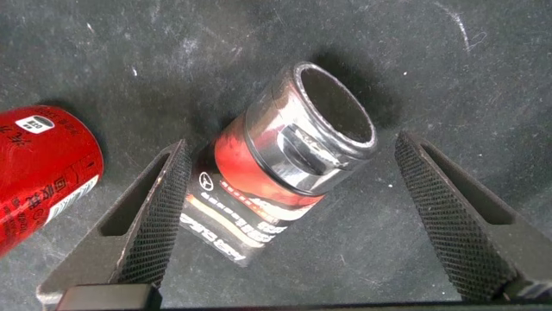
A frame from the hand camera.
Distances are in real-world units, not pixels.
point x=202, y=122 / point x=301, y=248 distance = 96 millimeters
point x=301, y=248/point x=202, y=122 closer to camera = Point x=202, y=122
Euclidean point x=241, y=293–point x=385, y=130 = 146 millimeters
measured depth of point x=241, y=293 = 195 millimeters
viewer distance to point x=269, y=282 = 187 millimeters
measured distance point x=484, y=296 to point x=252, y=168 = 77 millimeters
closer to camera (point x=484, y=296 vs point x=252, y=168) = Point x=484, y=296
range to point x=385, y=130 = 136 millimeters
